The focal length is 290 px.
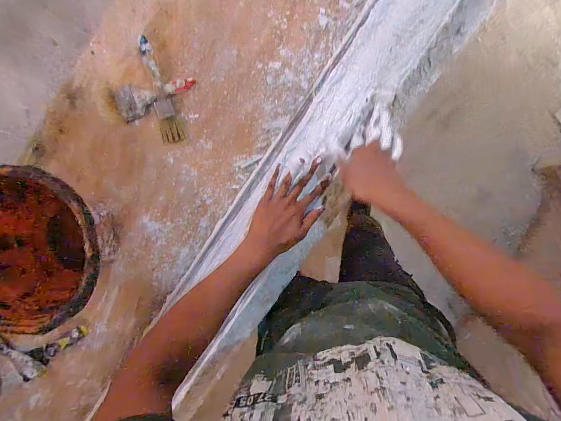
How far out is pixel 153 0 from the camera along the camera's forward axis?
0.561 m

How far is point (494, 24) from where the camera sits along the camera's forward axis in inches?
50.95

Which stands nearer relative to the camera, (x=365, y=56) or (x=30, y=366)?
(x=365, y=56)

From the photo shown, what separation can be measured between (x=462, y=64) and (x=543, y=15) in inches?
13.87

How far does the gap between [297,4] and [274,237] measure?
446mm

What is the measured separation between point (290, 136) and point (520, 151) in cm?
155.3

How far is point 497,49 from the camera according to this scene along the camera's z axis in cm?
135.0

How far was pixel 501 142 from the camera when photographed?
1.511 m

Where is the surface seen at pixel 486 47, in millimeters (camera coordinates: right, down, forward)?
(957, -760, 1342)

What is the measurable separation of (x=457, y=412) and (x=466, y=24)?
63.4 centimetres

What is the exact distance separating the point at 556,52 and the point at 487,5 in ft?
3.892

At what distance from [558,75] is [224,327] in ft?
5.954

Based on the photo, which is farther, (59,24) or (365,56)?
(59,24)

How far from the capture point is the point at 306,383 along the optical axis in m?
0.313

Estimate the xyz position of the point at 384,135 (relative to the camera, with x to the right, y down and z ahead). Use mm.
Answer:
(173, -124, 481)

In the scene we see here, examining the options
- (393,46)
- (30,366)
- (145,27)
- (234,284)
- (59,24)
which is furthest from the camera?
(59,24)

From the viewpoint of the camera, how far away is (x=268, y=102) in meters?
0.569

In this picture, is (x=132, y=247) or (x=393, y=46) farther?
(x=132, y=247)

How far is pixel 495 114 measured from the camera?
4.842 feet

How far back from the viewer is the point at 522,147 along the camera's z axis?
4.815ft

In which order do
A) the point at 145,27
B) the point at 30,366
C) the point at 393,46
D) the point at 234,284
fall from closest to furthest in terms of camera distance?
the point at 234,284 < the point at 393,46 < the point at 145,27 < the point at 30,366

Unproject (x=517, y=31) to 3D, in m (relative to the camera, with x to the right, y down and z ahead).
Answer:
(1.079, -0.816, 1.314)

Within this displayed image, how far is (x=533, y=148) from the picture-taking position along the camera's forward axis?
143.6cm
